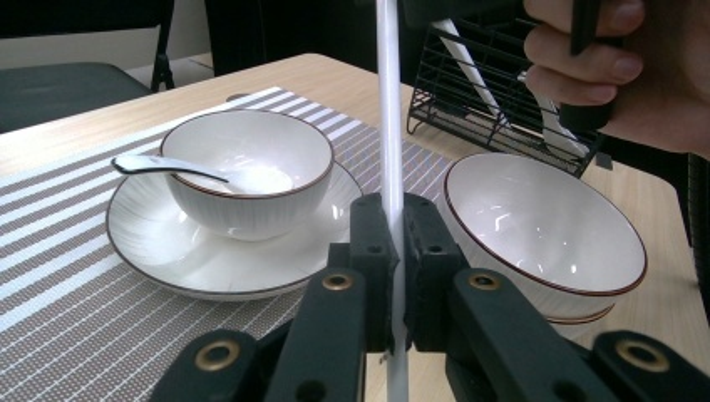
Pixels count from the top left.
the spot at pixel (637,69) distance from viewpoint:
15.9 centimeters
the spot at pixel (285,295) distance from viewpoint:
24.8 centimeters
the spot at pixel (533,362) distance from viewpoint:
5.2 centimeters
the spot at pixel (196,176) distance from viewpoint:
22.2 centimeters
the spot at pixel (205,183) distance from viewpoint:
23.4 centimeters
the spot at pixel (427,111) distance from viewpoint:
48.4 centimeters
